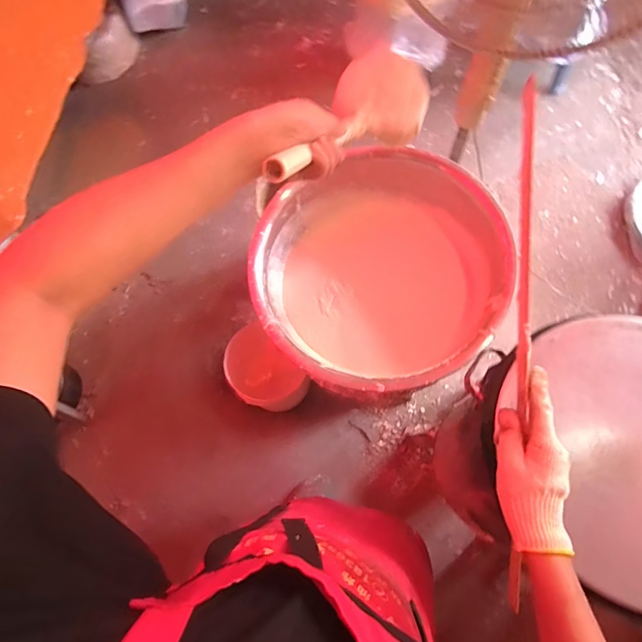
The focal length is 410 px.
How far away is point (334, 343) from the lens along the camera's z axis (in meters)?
0.913

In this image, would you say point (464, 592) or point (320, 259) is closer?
point (320, 259)

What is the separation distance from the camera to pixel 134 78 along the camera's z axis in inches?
76.93

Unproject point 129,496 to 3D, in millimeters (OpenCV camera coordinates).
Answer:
(-635, 584, 1349)

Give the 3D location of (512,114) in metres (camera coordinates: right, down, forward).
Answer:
(0.805, -0.872, 1.711)

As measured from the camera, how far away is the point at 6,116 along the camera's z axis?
1.108 metres

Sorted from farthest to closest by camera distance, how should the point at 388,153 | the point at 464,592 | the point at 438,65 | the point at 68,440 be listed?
1. the point at 438,65
2. the point at 68,440
3. the point at 464,592
4. the point at 388,153

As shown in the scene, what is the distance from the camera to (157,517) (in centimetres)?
131.3

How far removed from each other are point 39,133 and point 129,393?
0.866m

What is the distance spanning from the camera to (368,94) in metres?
0.502

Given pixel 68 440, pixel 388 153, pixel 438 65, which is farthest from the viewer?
pixel 438 65

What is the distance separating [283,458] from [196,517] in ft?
1.093

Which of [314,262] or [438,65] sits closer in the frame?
[314,262]

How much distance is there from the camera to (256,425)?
1410 mm

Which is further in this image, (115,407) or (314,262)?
(115,407)

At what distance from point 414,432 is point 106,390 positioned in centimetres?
107.6

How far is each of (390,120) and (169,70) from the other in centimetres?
197.4

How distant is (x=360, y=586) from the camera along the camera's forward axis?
0.429m

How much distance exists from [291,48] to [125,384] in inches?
70.09

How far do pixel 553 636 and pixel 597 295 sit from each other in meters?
1.413

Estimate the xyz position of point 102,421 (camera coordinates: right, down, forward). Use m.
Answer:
(-0.758, 0.350, 1.409)

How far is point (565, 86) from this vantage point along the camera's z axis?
179.8 cm

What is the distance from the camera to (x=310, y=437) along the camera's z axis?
1.373m
